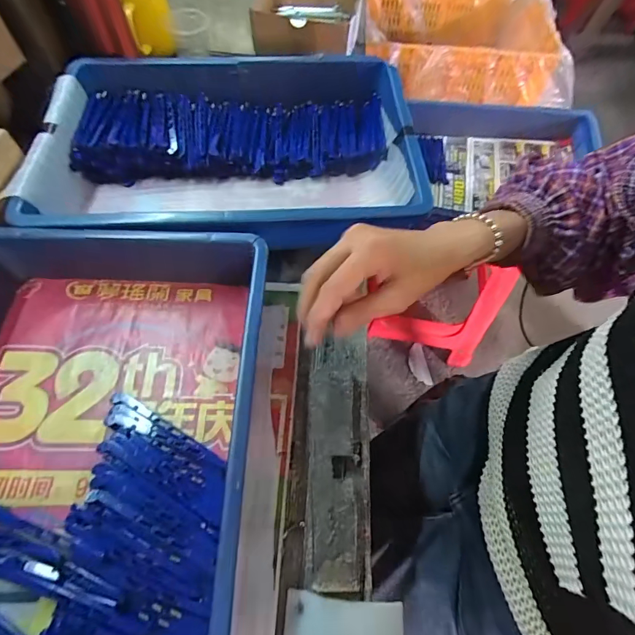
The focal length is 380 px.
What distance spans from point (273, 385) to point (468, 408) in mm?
245

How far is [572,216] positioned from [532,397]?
0.522 feet

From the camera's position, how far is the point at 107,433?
34.7 cm

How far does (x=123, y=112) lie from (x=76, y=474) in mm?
426

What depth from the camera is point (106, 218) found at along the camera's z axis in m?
0.378

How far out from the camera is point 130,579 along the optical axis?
0.295 metres

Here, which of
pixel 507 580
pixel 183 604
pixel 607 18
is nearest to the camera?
pixel 183 604

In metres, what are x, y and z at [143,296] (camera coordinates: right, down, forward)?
(-0.190, -0.023, 0.419)

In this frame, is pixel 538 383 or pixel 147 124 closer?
pixel 538 383

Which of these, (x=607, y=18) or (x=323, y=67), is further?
(x=607, y=18)

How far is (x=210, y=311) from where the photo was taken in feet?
1.357

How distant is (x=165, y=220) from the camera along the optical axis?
0.377 metres

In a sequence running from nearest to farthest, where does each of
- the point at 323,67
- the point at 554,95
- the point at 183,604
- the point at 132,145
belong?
the point at 183,604
the point at 132,145
the point at 323,67
the point at 554,95

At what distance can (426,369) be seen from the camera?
1.038 meters

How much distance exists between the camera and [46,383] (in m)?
0.372

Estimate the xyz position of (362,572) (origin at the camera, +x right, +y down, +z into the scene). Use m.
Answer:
(0.036, 0.206, 0.311)

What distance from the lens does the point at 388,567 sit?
0.380 metres

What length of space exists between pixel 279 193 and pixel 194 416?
295mm

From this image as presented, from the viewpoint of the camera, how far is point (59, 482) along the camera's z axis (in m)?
0.333

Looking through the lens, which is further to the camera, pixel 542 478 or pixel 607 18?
pixel 607 18

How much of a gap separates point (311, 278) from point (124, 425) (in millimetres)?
225

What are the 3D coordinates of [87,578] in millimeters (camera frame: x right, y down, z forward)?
(-174, 197, 291)

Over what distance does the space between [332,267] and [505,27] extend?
1.175 metres
